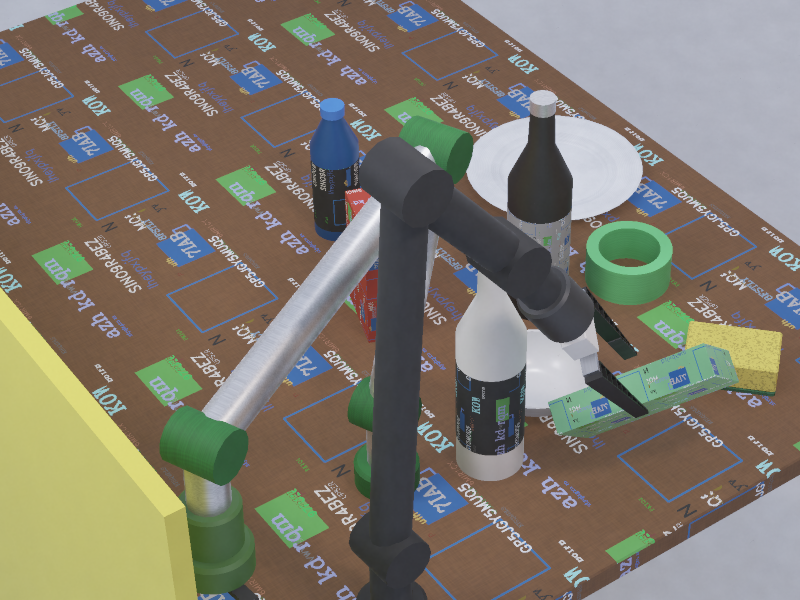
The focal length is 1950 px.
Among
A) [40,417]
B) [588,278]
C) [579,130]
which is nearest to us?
[40,417]

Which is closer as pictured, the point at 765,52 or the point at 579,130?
the point at 579,130

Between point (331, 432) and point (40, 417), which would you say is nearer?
point (40, 417)

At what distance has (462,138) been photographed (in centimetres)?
195.6

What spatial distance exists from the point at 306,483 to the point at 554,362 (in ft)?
1.10

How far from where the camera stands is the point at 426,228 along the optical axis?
5.510 feet

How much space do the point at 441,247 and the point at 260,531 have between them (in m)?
0.52

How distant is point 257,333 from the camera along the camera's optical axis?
2.35 meters

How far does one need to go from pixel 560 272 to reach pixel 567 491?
34.1cm

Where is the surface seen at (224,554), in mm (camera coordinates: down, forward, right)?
(238, 1818, -164)

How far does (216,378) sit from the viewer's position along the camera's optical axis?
2.29 m

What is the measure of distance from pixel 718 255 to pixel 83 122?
2.936ft

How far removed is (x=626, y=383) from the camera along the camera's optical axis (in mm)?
2039

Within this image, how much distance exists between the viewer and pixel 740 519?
10.576 ft

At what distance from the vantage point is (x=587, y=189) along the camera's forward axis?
2550 mm

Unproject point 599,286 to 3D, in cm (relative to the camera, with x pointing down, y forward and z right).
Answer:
(-1.6, 238.0, 24.4)

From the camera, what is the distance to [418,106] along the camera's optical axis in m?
2.71
